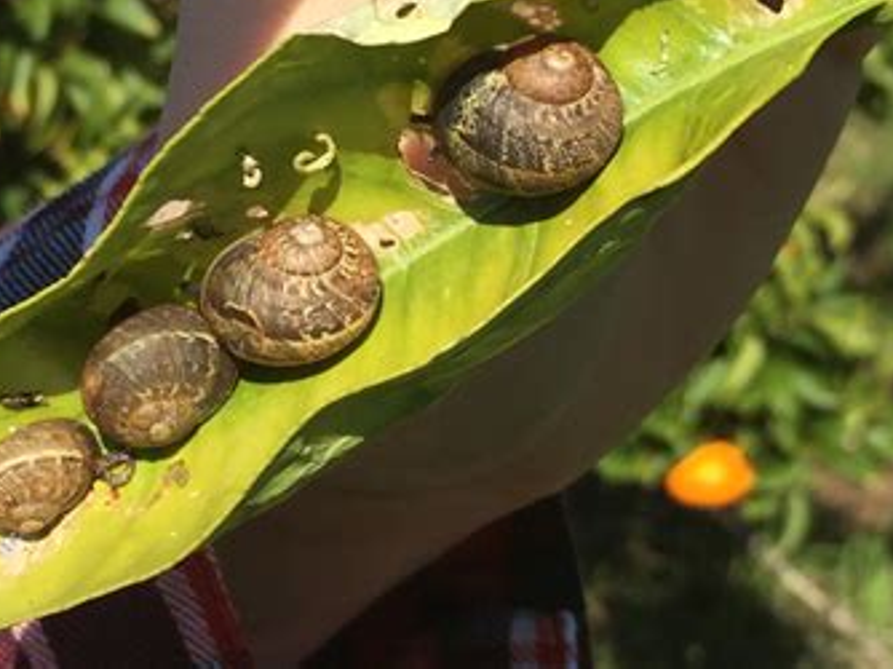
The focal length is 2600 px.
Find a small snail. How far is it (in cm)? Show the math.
Position in the image: (292, 293)
Edge pixels: (204, 314), (375, 268)
Span in the image = sqrt((375 - 204)^2 + (314 - 268)^2) = 177 px
Real span ≈ 1.9 cm
Depth = focal length * real span / span in the image = 2600 * 1.9 / 177 = 27.9 cm
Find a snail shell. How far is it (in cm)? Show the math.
Position in the image: (533, 121)
Edge pixels: (442, 148), (618, 94)
Span in the image = sqrt((618 - 442)^2 + (148 - 94)^2) = 184 px
Real span ≈ 2.0 cm
Depth = focal length * real span / span in the image = 2600 * 2.0 / 184 = 28.3 cm
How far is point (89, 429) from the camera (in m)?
0.289
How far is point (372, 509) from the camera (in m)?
0.392
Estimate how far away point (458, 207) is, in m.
0.288
